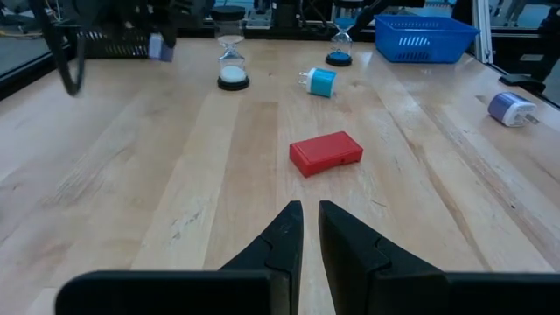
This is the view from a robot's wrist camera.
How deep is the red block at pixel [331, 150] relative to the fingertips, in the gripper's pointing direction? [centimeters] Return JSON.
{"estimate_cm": 15}
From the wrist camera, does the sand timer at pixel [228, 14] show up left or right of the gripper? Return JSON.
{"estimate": "left"}
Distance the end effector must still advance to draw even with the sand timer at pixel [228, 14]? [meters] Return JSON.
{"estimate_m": 0.28}
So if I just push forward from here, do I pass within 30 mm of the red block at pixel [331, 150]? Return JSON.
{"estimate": false}
